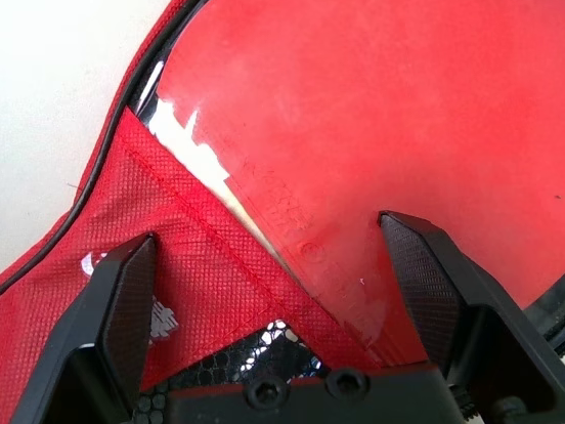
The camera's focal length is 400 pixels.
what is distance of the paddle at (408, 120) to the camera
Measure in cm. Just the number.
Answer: 13.0
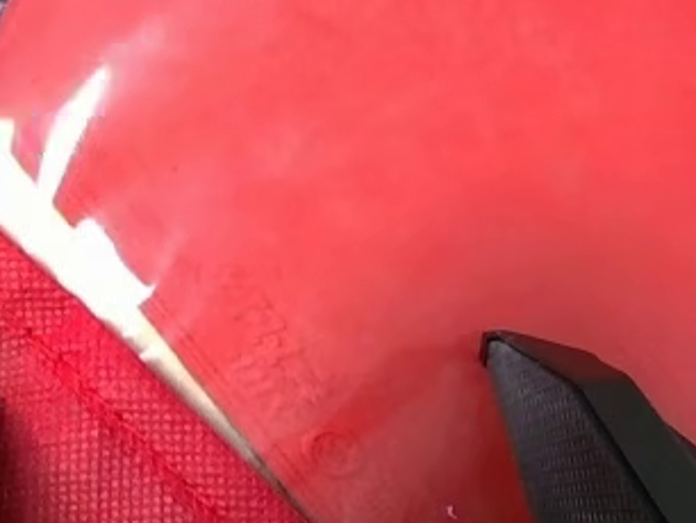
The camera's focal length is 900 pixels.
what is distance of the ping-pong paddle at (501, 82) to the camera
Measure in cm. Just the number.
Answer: 13.5
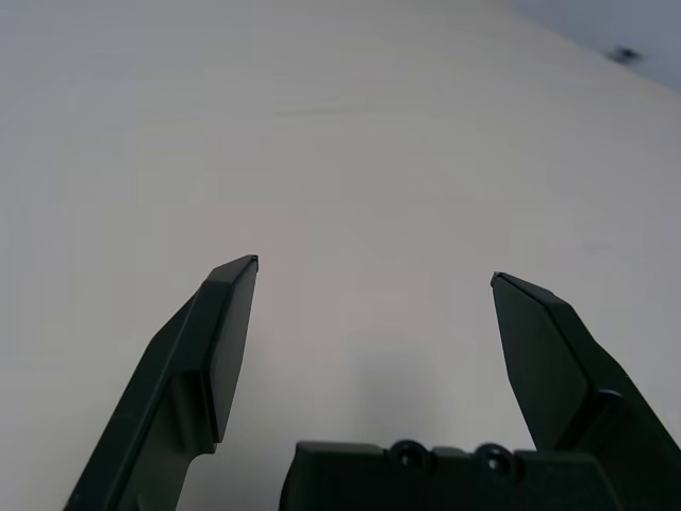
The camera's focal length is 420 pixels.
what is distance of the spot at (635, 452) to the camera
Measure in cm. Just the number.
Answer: 7.2
